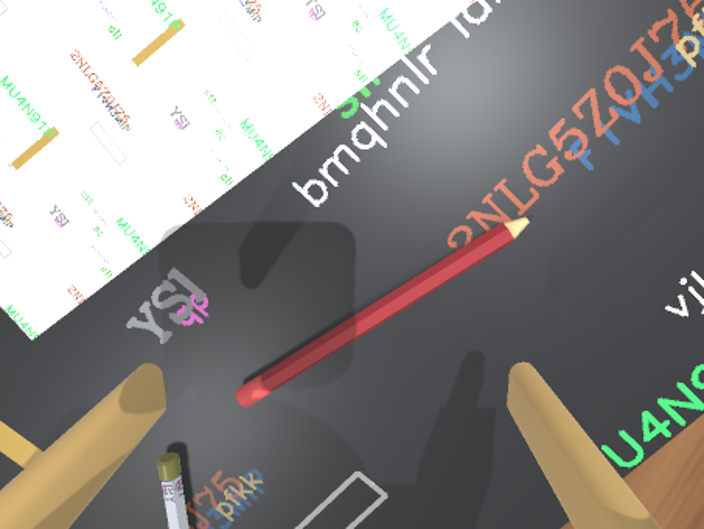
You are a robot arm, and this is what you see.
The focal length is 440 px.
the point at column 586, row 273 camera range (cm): 15.3
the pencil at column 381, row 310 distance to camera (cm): 15.3
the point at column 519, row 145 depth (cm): 14.6
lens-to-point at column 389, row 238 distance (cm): 15.6
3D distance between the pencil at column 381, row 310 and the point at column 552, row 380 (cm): 7.2
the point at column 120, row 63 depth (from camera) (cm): 14.9
